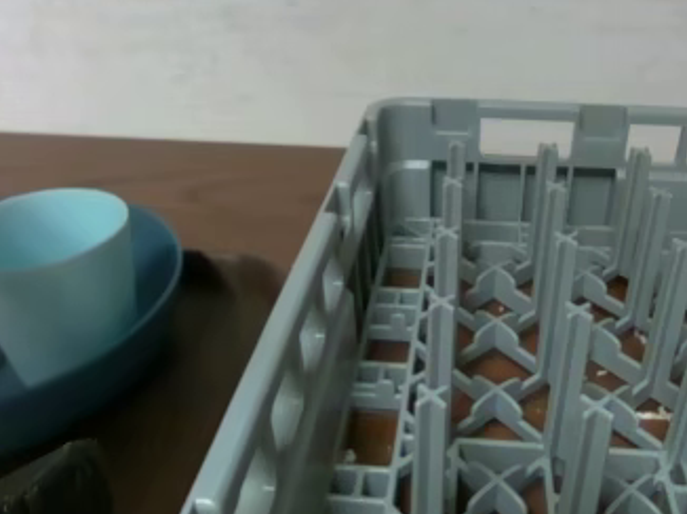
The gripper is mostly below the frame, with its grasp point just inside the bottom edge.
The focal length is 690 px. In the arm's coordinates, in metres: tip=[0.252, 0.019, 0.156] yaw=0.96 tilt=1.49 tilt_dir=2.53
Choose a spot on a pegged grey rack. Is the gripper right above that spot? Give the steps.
Pegged grey rack: at (530, 399)
Going straight down, the gripper lands: below the picture
Offset right in the picture: about 0.048 m
Offset up in the picture: about 0.195 m
Picture right, in the arm's axes = (cos(yaw), sin(yaw)) = (cos(0.96), sin(0.96)) = (0.574, 0.819)
Picture up, in the arm's axes = (-sin(yaw), cos(yaw)) = (-0.819, 0.574)
Move = offset right * picture right + offset up * picture up = 0.048 * (0.574, 0.819) + 0.195 * (-0.819, 0.574) = (-0.132, 0.151) m
Goal = tip + move = (0.252, 0.019) + (-0.132, 0.151) = (0.120, 0.170) m
Distance to move = sqrt((-0.132)^2 + 0.151^2) = 0.201 m
Lined up (within 0.02 m)? 0.201 >= 0.02, so no
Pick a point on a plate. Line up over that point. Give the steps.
Plate: at (5, 418)
Going straight down, the gripper lands: below the picture
Offset right in the picture: about -0.177 m
Offset up in the picture: about 0.145 m
Picture right, in the arm's axes = (cos(yaw), sin(yaw)) = (cos(0.96), sin(0.96)) = (0.574, 0.819)
Picture up, in the arm's axes = (-sin(yaw), cos(yaw)) = (-0.819, 0.574)
Move = offset right * picture right + offset up * picture up = -0.177 * (0.574, 0.819) + 0.145 * (-0.819, 0.574) = (-0.220, -0.062) m
Goal = tip + move = (0.252, 0.019) + (-0.220, -0.062) = (0.032, -0.043) m
Distance to move = sqrt((-0.220)^2 + (-0.062)^2) = 0.229 m
Lined up before moving (within 0.02 m)? 0.229 >= 0.02, so no
